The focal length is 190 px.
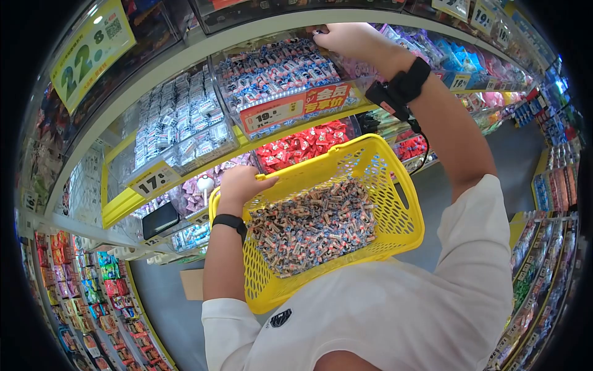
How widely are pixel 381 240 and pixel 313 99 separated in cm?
47.7

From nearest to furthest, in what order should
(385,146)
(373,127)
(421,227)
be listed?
(421,227) < (385,146) < (373,127)

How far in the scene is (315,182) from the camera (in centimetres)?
54.4

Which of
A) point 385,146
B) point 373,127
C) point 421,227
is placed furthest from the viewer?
point 373,127

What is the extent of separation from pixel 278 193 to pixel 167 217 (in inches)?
21.57

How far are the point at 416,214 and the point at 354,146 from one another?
231mm

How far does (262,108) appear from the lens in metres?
0.242

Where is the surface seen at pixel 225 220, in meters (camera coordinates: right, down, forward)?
(-0.154, 0.055, 0.350)

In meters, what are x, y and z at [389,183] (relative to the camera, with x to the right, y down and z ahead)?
(0.235, -0.025, 0.483)

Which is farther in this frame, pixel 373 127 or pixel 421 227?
pixel 373 127

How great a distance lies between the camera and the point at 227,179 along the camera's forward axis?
39.3 cm

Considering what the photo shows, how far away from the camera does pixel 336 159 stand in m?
0.463

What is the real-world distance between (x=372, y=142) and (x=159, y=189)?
19.44 inches

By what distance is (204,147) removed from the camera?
292 mm

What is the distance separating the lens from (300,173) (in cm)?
46.9

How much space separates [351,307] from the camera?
0.199m

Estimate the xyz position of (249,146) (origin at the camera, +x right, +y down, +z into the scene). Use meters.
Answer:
(-0.102, -0.087, 0.341)

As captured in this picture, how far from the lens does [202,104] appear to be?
0.971 ft

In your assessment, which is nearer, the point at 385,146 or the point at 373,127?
the point at 385,146

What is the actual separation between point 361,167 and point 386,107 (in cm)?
35.8

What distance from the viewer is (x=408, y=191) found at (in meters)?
0.420

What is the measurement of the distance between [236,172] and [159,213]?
54.7cm
